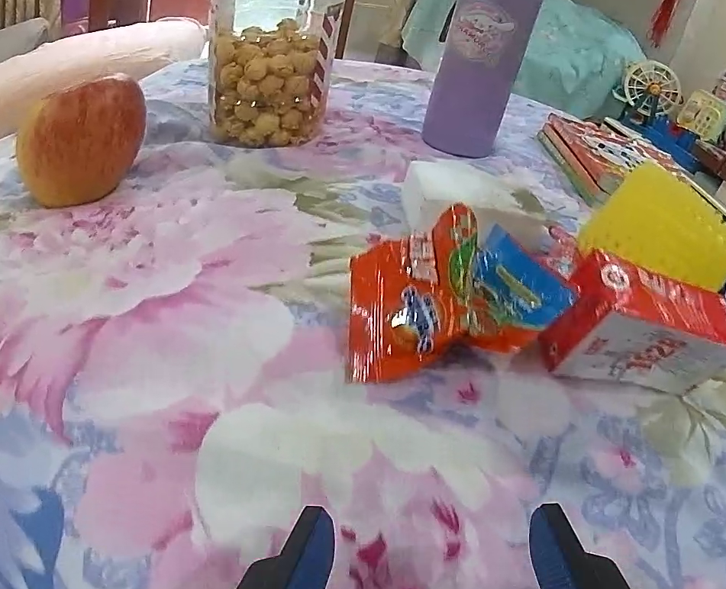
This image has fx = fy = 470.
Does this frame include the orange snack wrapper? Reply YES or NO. YES.
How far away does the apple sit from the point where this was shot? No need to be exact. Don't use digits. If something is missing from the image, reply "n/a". Two hundred thirty-two millimetres.
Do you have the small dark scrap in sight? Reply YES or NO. NO.
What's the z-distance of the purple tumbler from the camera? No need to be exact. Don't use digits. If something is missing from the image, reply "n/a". Three hundred twelve millimetres.
